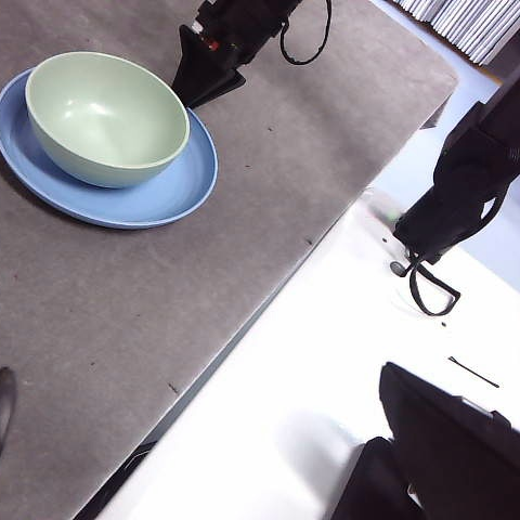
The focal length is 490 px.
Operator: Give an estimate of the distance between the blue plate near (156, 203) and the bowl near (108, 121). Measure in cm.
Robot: approx. 9.5 cm
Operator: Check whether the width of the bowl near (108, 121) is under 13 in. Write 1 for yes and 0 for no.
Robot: 1
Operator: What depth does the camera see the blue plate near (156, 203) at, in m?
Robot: approx. 0.448 m
